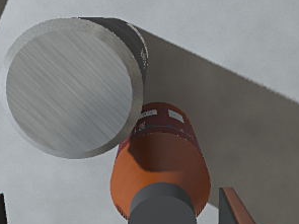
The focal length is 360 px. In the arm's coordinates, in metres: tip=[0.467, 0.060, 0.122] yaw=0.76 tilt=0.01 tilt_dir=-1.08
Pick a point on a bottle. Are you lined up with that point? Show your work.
Bottle: pixel (160, 180)
Where the gripper would land: (120, 175)
Gap right in the image ≈ 0.020 m
Gap up in the image ≈ 0.004 m
Image right, in the arm's axes = (cos(yaw), sin(yaw)) = (cos(0.76), sin(0.76)) = (0.725, 0.689)
Image up, in the arm's axes = (-sin(yaw), cos(yaw)) = (-0.689, 0.725)
Move = gap right × image right + gap up × image up = 0.020 × (0.725, 0.689) + 0.004 × (-0.689, 0.725) = (0.012, 0.017) m
New position = tip + move = (0.467, 0.060) + (0.012, 0.017) = (0.479, 0.077) m
Distance to move = √(0.012² + 0.017²) = 0.021 m
Lined up (within 0.02 m)? 0.021 ≥ 0.02, so no
